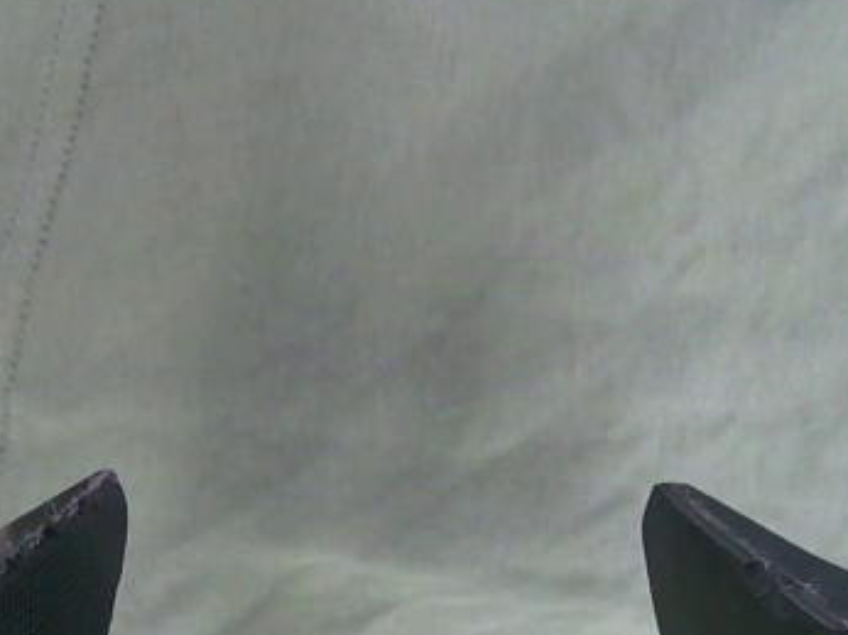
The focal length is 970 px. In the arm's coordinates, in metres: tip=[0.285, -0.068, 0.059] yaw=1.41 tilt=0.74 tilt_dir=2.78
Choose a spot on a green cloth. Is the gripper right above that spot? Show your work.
Green cloth: at (403, 175)
Where the gripper would land: (354, 438)
Offset right in the image ≈ 0.010 m
Offset up in the image ≈ 0.052 m
Image right, in the arm's axes = (cos(yaw), sin(yaw)) = (cos(1.41), sin(1.41)) = (0.160, 0.987)
Image up, in the arm's axes = (-sin(yaw), cos(yaw)) = (-0.987, 0.160)
Move = offset right * image right + offset up * image up = 0.010 * (0.160, 0.987) + 0.052 * (-0.987, 0.160) = (-0.050, 0.018) m
Goal = tip + move = (0.285, -0.068) + (-0.050, 0.018) = (0.235, -0.050) m
Length of the move = sqrt((-0.050)^2 + 0.018^2) = 0.053 m
Lined up (within 0.02 m)? 0.053 >= 0.02, so no
